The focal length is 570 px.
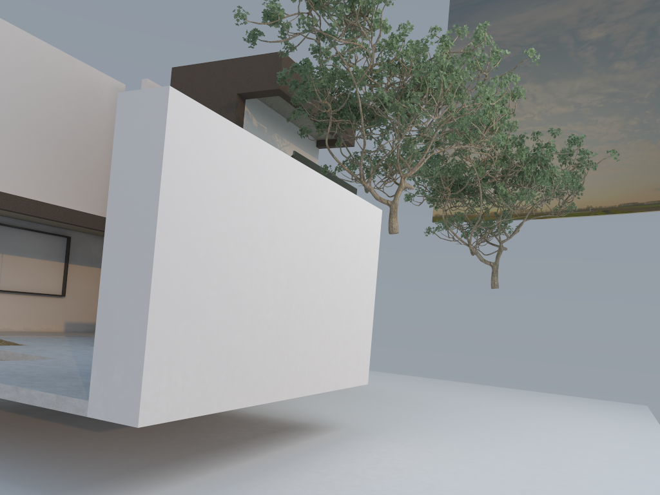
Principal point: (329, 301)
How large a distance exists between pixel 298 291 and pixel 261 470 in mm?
1774

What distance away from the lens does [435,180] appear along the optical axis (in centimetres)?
1586

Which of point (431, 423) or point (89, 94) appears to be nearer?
point (431, 423)

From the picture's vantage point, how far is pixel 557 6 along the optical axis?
19.9m

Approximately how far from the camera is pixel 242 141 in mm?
4740

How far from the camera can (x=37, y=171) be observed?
11404 millimetres

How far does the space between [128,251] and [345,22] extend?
5830 millimetres

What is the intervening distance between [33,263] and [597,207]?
16370mm

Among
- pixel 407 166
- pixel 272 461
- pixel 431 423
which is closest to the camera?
pixel 272 461

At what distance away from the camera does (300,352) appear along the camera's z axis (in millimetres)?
5887

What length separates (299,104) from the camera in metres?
11.6

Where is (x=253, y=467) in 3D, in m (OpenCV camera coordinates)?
(-0.73, 1.59, 5.45)

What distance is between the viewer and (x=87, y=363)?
632 cm

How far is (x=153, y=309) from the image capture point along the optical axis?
3.93 m

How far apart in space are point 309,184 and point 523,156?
9.09 m

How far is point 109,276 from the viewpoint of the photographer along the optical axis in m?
4.07

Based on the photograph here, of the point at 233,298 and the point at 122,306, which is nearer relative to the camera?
the point at 122,306

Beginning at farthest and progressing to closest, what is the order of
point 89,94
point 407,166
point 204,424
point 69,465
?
point 89,94 → point 407,166 → point 204,424 → point 69,465

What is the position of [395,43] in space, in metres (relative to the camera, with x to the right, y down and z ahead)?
(1.00, -3.92, 8.66)

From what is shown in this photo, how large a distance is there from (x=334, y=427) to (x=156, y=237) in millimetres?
4633

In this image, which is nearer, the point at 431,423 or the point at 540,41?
the point at 431,423

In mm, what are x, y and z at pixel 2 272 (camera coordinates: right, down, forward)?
(-6251, -554, 10874)

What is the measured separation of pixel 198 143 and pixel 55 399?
7.16 ft
